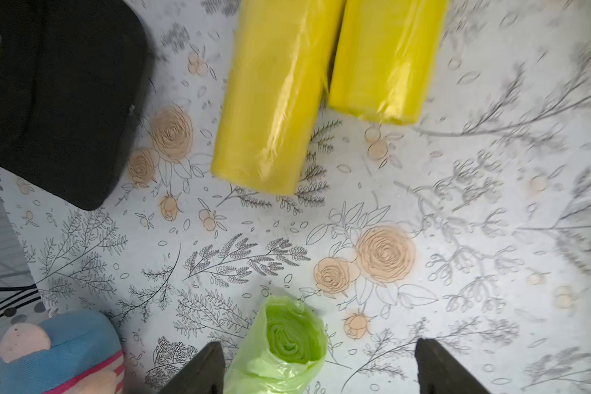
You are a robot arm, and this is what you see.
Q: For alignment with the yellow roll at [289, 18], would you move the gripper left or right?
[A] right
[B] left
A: B
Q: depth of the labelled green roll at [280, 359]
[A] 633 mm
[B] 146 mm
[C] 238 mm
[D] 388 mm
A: B
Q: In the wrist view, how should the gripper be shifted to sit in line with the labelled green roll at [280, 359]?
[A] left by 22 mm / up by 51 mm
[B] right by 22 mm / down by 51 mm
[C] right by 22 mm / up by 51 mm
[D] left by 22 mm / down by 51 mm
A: D
